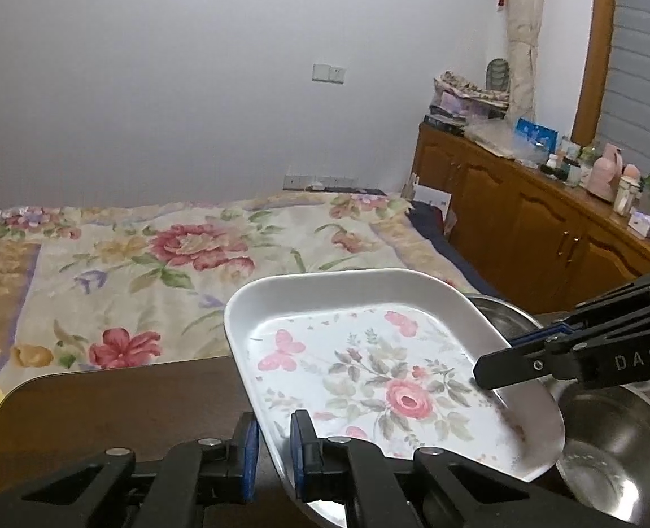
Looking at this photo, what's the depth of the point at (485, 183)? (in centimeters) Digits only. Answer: 186.8
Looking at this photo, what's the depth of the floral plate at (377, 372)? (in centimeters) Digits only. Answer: 21.1
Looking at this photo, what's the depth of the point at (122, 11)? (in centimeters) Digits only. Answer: 148.5
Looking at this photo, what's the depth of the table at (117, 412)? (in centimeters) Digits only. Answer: 27.2
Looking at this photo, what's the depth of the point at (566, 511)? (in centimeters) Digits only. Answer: 5.9
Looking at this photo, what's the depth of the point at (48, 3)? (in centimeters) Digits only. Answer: 131.3
